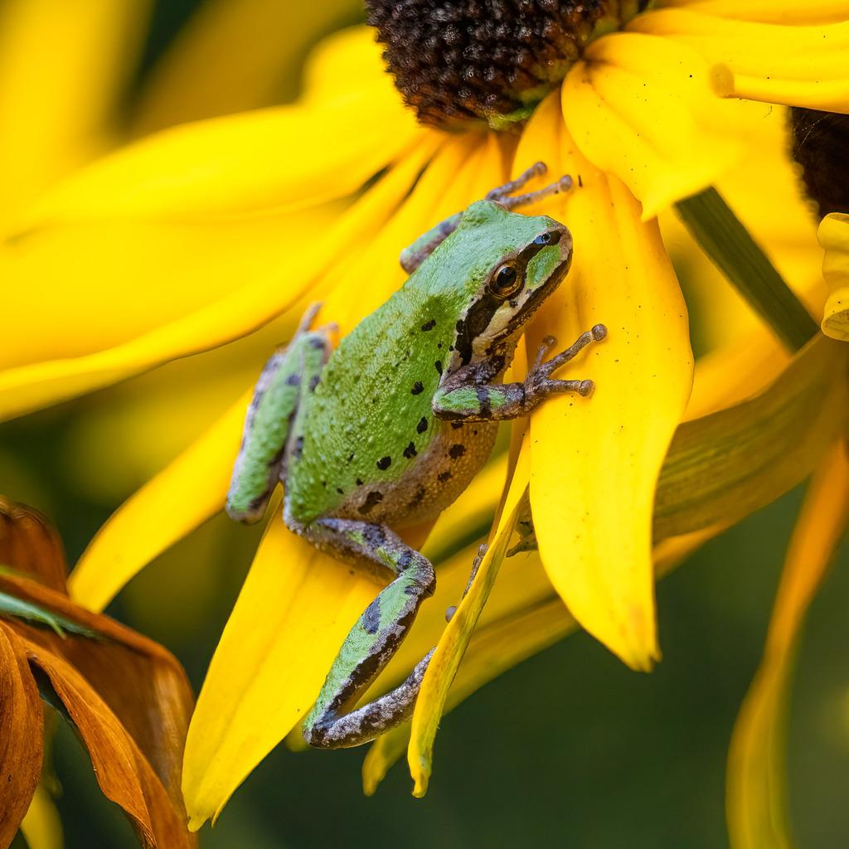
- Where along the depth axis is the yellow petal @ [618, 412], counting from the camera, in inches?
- Approximately 3.9 inches
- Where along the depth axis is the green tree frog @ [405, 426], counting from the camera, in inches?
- Approximately 4.8 inches
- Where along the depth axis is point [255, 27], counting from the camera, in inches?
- Approximately 5.9 inches
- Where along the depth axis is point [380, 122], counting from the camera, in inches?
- Approximately 5.2 inches
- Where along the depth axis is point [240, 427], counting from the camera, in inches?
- Approximately 5.2 inches
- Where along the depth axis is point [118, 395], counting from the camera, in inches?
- Approximately 5.6 inches
